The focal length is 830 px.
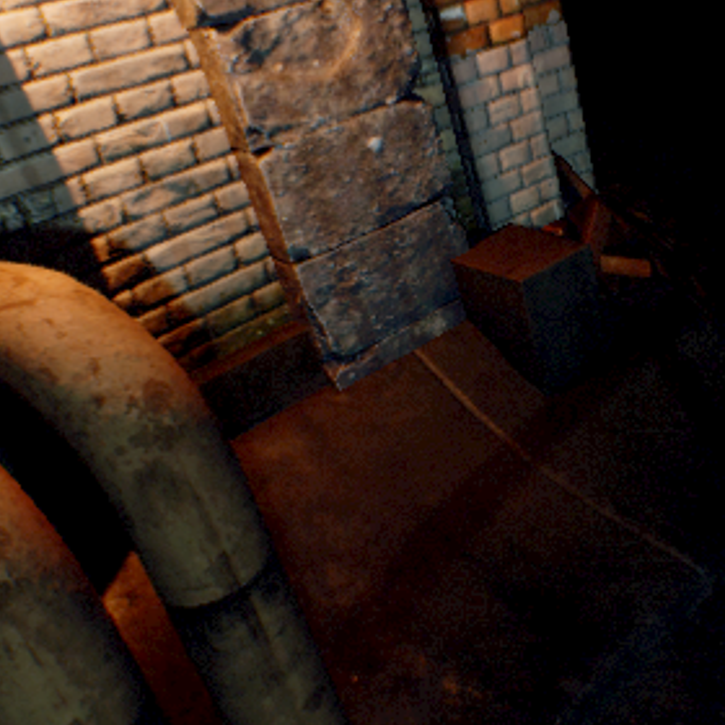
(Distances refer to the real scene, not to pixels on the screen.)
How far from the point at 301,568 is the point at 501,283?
1116 millimetres

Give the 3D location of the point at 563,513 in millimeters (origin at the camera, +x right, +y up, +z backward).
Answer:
(627, -461, -2527)

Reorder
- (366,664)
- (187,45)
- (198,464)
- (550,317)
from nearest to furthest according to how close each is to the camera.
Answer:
(198,464)
(366,664)
(187,45)
(550,317)

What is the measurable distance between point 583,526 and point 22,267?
5.43ft

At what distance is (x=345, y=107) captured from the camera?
8.90 ft

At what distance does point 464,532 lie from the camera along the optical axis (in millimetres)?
2566

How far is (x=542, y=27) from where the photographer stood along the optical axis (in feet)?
10.5

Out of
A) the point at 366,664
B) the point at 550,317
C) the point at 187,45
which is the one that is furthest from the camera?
the point at 550,317

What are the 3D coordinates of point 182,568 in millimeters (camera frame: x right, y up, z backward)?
(-297, -353, -1582)

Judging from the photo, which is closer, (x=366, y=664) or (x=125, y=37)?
(x=366, y=664)

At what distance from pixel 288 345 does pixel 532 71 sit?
140 centimetres

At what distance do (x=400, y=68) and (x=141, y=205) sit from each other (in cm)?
94

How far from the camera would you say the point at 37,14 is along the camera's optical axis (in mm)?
2400

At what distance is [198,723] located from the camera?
2.26 m

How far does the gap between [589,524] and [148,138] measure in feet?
5.81

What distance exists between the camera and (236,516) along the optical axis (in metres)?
1.60

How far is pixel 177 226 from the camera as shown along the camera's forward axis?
9.00 ft

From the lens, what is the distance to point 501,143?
123 inches

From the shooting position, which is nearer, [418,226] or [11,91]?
[11,91]

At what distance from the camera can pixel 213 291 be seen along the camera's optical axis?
9.39ft

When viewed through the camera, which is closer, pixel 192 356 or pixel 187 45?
pixel 187 45

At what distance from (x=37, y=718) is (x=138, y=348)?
576 millimetres

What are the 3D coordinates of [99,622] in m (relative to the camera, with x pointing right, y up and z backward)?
(-0.40, -0.40, -1.46)
